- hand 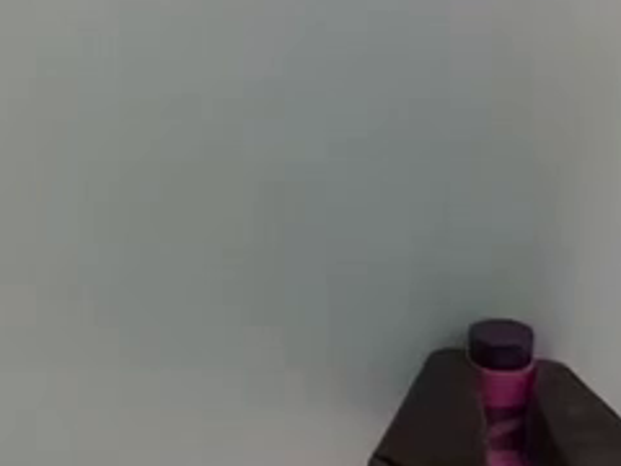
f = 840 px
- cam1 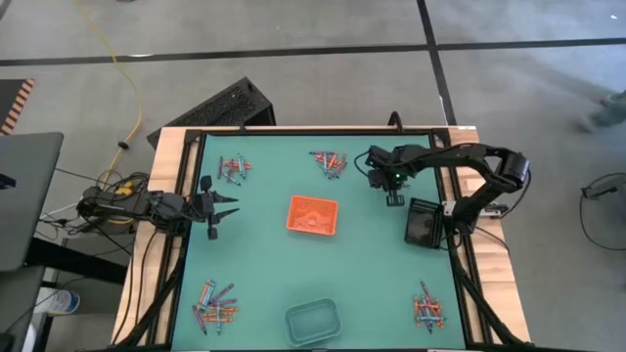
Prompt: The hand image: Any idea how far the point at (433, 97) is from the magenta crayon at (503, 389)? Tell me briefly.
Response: Somewhere around 1.5 inches.

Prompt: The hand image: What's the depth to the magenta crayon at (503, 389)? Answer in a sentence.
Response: The magenta crayon at (503, 389) sits about 3.6 inches away.

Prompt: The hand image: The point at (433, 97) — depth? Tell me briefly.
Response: Roughly 4.1 inches.

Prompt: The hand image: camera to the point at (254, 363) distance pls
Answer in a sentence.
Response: That's 4.6 inches.

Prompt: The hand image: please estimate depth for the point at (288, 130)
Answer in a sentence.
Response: The point at (288, 130) sits about 4.2 inches away.

